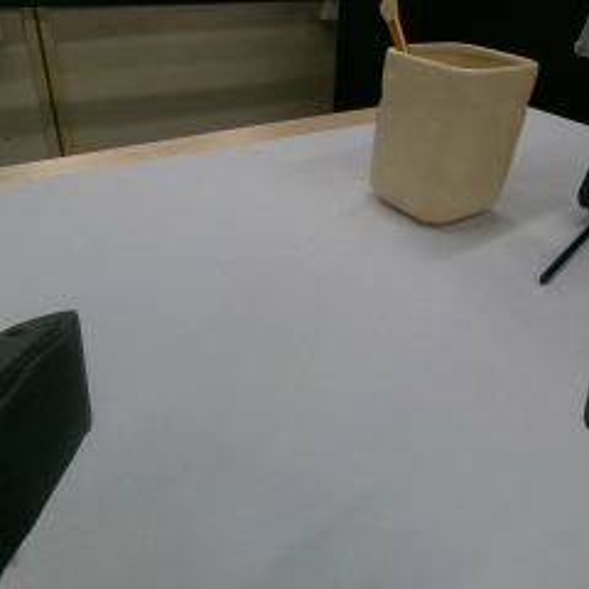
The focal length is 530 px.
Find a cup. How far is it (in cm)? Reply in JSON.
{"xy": [455, 87], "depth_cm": 33.1}
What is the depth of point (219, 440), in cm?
21.9
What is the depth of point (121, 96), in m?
1.485
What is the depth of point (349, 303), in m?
0.305
